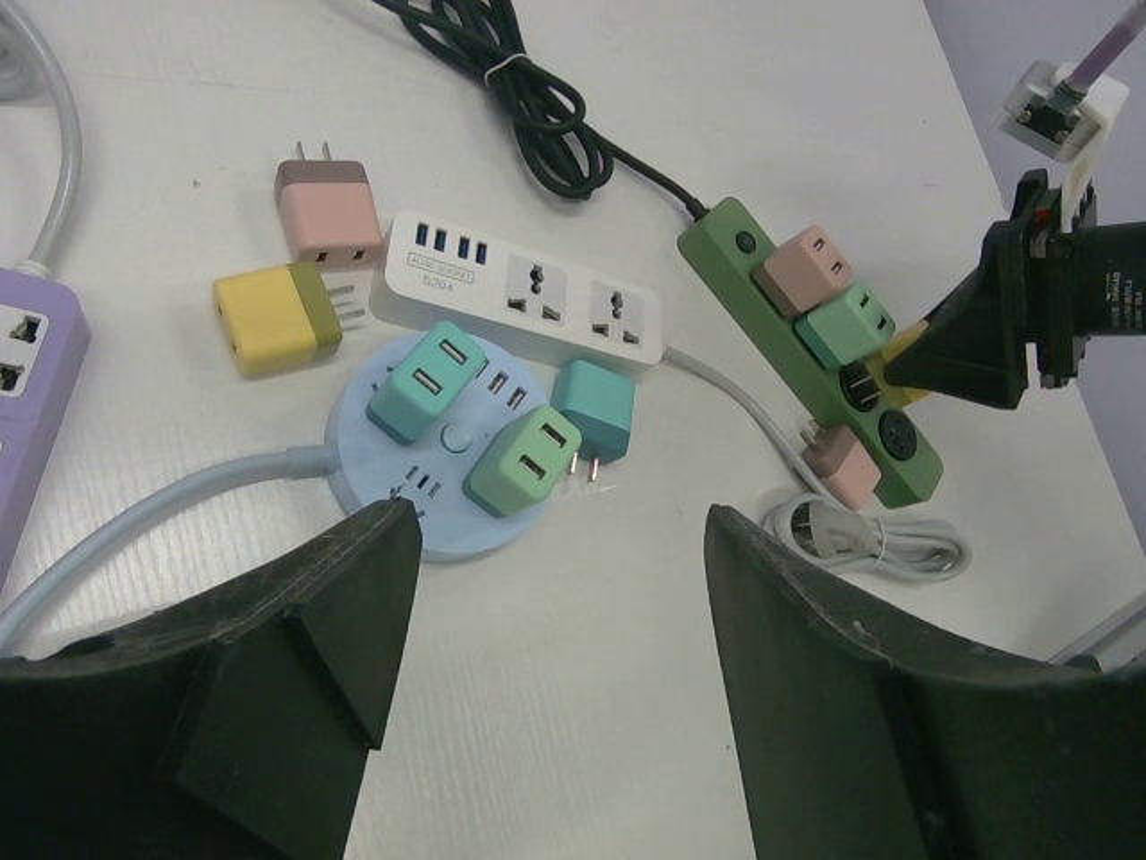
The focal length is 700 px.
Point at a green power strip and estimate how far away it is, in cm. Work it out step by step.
Location: (726, 242)
Edge pixels: (703, 218), (927, 498)
Span in pixels = sqrt((927 - 703)^2 + (498 - 218)^2) = 359 px
True span: about 24.1 cm
Distance from the camera = focal length * true span / span in pixels = 700 * 24.1 / 359 = 47.0 cm
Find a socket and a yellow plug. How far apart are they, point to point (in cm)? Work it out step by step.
Socket: pixel (520, 296), depth: about 36.0 cm
Yellow plug: pixel (276, 312), depth: about 30.3 cm
Gap across the image: about 10.3 cm
Depth gap = 36.0 - 30.3 = 5.7 cm
Total distance = sqrt(gap across the image^2 + depth gap^2) = sqrt(10.3^2 + 5.7^2) = 11.8 cm
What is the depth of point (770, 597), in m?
0.094
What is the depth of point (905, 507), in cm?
50.0
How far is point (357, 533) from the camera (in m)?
0.118
